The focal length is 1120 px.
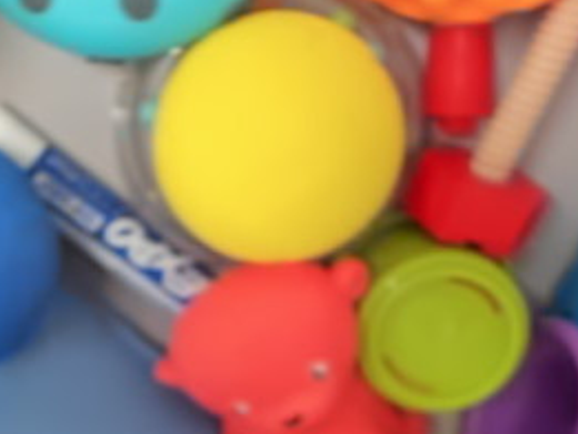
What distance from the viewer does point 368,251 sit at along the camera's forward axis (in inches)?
12.49

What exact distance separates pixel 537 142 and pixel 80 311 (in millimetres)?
137

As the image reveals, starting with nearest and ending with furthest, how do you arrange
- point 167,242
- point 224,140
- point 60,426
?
point 224,140, point 60,426, point 167,242

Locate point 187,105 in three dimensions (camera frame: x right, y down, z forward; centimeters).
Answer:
(-2.4, -2.6, 26.6)

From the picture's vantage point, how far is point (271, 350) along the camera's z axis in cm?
28.4

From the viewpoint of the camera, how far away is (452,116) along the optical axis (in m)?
0.315

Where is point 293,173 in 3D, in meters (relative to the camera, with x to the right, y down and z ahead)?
(0.001, -0.010, 0.261)

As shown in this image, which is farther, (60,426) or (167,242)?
(167,242)

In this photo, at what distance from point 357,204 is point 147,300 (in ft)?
0.279

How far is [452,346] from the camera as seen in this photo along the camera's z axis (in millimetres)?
305

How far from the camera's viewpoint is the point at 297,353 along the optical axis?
11.21 inches

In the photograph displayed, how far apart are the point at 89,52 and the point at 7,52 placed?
1.53 inches

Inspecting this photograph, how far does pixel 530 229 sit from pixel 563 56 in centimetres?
4.7

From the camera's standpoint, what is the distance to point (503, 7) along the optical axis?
0.281 metres

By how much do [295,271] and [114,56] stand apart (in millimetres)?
71

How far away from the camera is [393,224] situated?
32.0 cm

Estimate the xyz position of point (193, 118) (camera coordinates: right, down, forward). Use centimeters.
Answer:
(-2.2, -2.3, 26.4)

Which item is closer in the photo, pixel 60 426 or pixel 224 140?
pixel 224 140

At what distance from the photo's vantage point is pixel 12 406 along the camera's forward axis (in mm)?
288

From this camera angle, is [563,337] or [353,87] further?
[563,337]

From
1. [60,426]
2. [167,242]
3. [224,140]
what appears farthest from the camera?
[167,242]

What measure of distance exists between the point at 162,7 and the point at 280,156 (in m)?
0.046

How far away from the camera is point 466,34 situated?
0.309 meters
